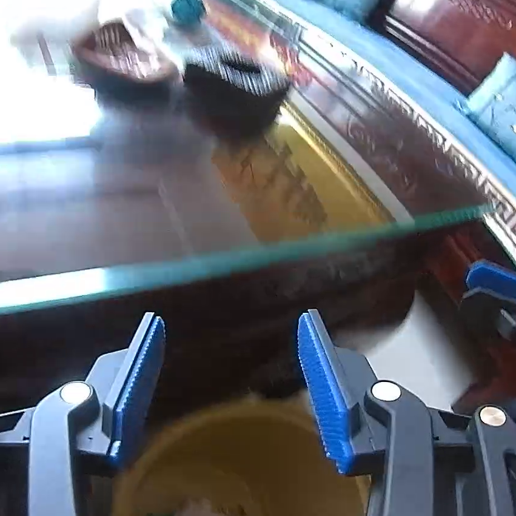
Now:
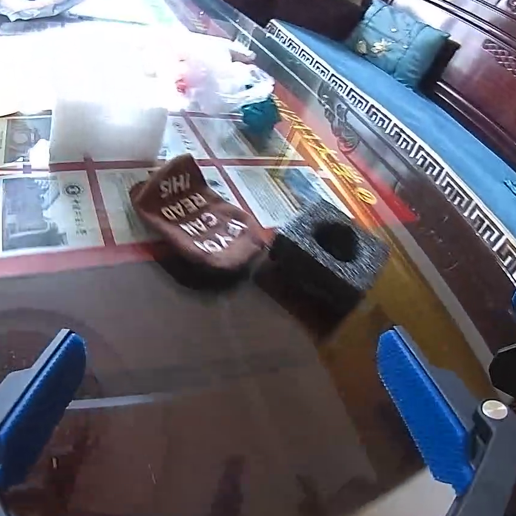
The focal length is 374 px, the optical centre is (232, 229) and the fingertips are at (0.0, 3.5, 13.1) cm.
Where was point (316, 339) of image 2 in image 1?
[226, 148]
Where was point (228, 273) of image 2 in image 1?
[145, 84]
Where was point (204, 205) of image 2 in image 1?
[130, 49]
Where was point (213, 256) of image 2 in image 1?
[132, 72]
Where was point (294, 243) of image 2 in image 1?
[202, 68]
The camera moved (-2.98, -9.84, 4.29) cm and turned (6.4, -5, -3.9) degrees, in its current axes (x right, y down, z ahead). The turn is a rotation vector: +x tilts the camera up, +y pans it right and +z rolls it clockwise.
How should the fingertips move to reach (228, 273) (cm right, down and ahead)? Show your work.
In image 1: (145, 84)
Lens distortion: too large to triangulate
Estimated depth ≈ 20.8 cm
Right of the camera = (x - centre x) * depth / focal length = (228 - 232) * 20.8 / 374 = -0.2 cm
Down from the camera = (y - centre y) * depth / focal length = (273 - 229) * 20.8 / 374 = 2.4 cm
Offset = (right, down, depth) - fingertips = (-0.2, 2.4, 20.8) - (0.0, 3.5, 13.1) = (-0.2, -1.1, 7.7) cm
If I closed now, would that point be between the fingertips? no
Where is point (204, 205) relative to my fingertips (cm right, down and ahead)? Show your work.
In image 1: (130, 49)
Lens distortion: too large to triangulate
Estimated depth ≈ 24.7 cm
Right of the camera = (x - centre x) * depth / focal length = (204 - 232) * 24.7 / 374 = -1.8 cm
Down from the camera = (y - centre y) * depth / focal length = (205 - 229) * 24.7 / 374 = -1.6 cm
Offset = (right, down, depth) - fingertips = (-1.8, -1.6, 24.7) - (0.0, 3.5, 13.1) = (-1.8, -5.1, 11.6) cm
If I closed now, would that point be between the fingertips? no
